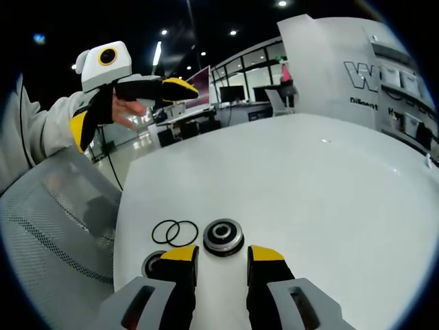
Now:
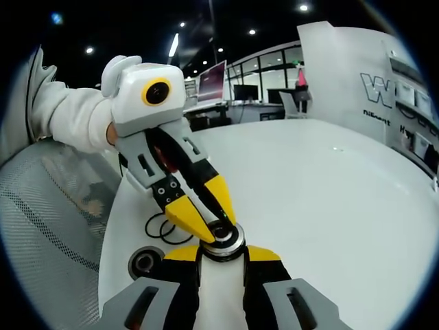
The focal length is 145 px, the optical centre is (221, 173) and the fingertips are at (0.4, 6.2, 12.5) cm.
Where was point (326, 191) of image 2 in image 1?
[318, 182]
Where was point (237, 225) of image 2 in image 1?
[235, 222]
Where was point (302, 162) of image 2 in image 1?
[293, 157]
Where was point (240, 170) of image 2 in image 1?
[234, 171]
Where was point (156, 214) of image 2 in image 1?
[162, 222]
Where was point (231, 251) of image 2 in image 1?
[232, 245]
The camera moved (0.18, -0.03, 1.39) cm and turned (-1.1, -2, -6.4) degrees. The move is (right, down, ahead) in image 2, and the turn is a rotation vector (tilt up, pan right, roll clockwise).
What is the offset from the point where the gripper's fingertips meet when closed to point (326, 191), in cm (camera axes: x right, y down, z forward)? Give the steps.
Match in image 1: (318, 182)
Lens distortion: too large to triangulate
Depth ≈ 18.9 cm
Right of the camera ≈ 17.0 cm
Down from the camera ≈ 2.9 cm
From the fingertips = (right, down, depth) − fingertips = (17.0, 2.9, 18.9) − (0.4, 6.2, 12.5) = (16.6, -3.3, 6.4) cm
Between the fingers? no
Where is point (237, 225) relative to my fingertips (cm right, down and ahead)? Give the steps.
Match in image 1: (235, 222)
Lens distortion: small
With the camera's turn undone = (235, 222) rotated by (1.1, 2, 6.4) degrees = (235, 221)
Disparity in y = 221 − 225 = -4 px, too small to triangulate
Depth ≈ 13.4 cm
Right of the camera ≈ 1.6 cm
Down from the camera ≈ 5.0 cm
From the fingertips = (right, down, depth) − fingertips = (1.6, 5.0, 13.4) − (0.4, 6.2, 12.5) = (1.2, -1.2, 0.9) cm
Between the fingers? maybe
